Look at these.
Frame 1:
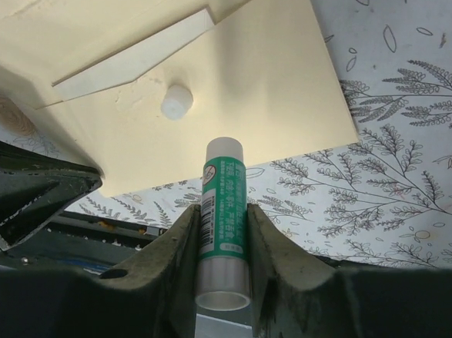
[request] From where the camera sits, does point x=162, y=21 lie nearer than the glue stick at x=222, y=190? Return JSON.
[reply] {"result": false}
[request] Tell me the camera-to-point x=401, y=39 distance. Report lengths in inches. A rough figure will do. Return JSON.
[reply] {"result_in": 6}
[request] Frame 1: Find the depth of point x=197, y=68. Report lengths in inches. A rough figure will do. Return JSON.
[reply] {"result_in": 7}
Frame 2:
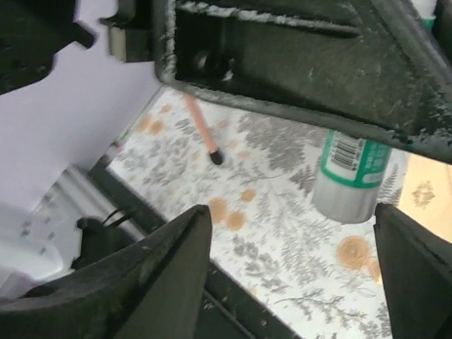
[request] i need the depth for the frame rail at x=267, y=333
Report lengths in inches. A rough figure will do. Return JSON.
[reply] {"result_in": 20}
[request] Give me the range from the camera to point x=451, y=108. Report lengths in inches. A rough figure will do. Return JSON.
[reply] {"result_in": 3}
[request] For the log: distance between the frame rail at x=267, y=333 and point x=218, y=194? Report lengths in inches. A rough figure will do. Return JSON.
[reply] {"result_in": 8}
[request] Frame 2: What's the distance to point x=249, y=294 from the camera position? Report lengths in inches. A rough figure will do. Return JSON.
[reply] {"result_in": 21}
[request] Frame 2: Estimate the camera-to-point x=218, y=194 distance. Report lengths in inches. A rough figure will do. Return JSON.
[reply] {"result_in": 25}
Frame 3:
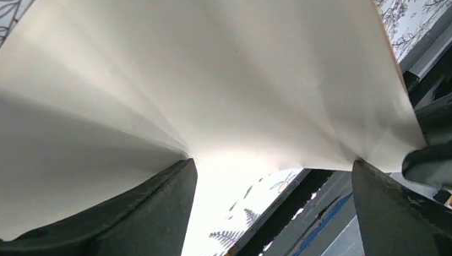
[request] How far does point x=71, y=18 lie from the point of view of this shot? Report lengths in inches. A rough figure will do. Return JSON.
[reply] {"result_in": 4}
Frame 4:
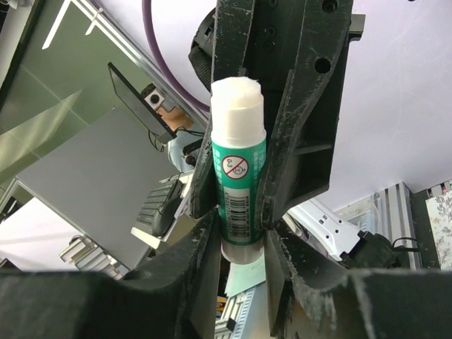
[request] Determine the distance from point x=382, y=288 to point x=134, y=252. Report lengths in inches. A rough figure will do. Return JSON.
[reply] {"result_in": 90}
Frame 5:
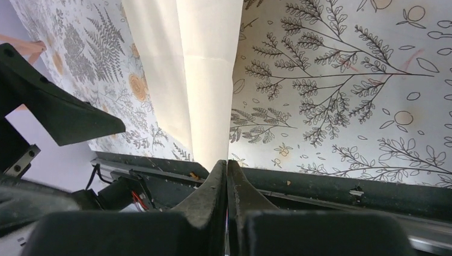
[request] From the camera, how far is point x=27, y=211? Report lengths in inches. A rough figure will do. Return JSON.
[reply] {"result_in": 7}
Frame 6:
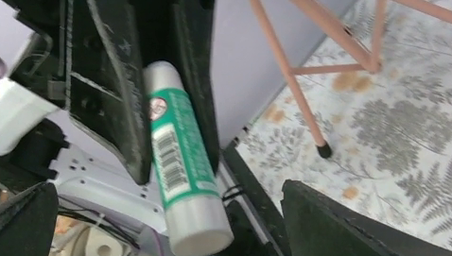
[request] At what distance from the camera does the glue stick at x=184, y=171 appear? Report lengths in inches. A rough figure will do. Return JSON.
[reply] {"result_in": 5}
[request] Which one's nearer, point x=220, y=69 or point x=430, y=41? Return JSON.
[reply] {"result": "point x=430, y=41"}
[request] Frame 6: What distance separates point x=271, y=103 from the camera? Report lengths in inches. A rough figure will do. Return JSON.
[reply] {"result_in": 33}
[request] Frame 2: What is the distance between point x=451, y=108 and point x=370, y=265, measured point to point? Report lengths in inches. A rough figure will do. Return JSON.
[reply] {"result_in": 17}
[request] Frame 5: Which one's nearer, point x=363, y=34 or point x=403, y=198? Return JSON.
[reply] {"result": "point x=363, y=34"}
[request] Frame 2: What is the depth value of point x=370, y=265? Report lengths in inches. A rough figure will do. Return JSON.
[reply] {"result_in": 18}
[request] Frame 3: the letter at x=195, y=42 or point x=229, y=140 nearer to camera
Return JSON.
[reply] {"result": "letter at x=195, y=42"}
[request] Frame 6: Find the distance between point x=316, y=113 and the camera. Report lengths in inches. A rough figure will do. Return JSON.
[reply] {"result_in": 29}
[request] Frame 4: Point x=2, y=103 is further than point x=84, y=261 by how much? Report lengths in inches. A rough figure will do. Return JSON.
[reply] {"result_in": 62}
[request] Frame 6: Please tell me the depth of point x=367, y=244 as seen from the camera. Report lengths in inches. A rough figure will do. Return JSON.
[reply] {"result_in": 3}
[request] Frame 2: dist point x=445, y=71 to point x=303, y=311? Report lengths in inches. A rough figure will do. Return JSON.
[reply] {"result_in": 18}
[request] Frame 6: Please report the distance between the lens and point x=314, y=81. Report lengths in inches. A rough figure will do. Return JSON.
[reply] {"result_in": 30}
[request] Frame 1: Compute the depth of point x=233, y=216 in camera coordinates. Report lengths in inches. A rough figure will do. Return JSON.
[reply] {"result_in": 5}
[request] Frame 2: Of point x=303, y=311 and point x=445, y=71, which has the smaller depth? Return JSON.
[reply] {"result": "point x=445, y=71"}
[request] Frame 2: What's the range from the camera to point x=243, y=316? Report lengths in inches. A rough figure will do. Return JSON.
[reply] {"result_in": 21}
